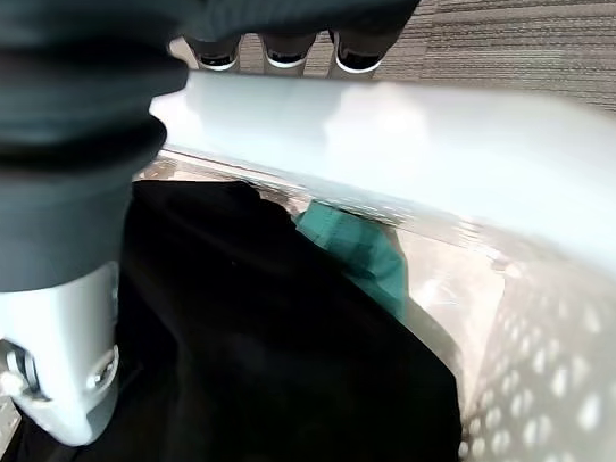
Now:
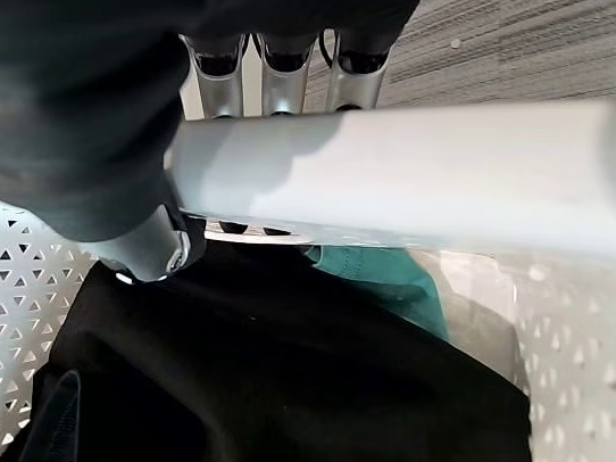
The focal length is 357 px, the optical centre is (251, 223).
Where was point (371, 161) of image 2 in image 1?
moved
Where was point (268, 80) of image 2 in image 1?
moved
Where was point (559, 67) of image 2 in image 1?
[477, 68]
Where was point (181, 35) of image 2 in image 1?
on the gripper
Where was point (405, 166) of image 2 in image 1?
moved
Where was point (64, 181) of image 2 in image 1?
on the gripper
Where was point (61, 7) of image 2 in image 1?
on the gripper
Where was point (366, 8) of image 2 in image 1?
on the gripper
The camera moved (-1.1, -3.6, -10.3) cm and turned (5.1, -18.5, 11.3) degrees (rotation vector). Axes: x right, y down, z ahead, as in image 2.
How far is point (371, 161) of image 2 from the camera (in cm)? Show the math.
Match in image 1: it moved, so can't triangulate
Depth by eye ≈ 6.3 cm
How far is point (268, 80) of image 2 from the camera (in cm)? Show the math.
Match in image 1: it moved, so can't triangulate
Depth by eye ≈ 13.0 cm
